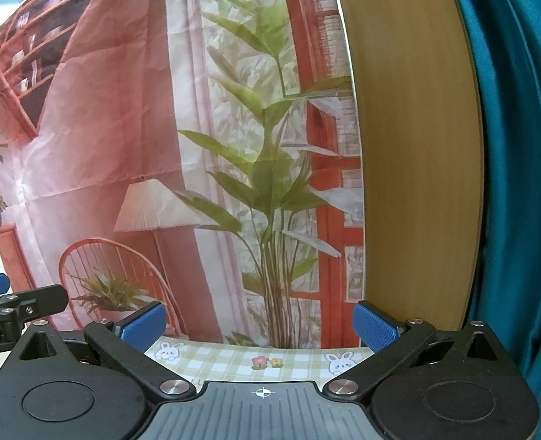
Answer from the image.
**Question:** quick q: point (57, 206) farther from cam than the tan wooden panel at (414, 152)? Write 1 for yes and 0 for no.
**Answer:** 1

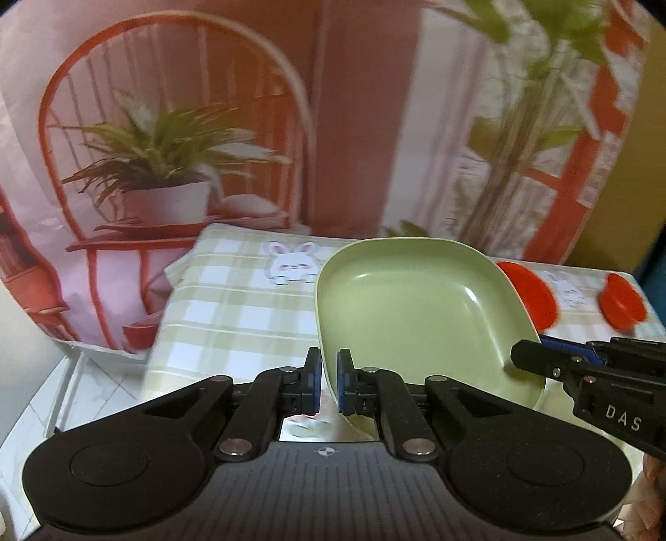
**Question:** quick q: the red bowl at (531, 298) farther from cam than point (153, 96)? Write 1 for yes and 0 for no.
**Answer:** 1

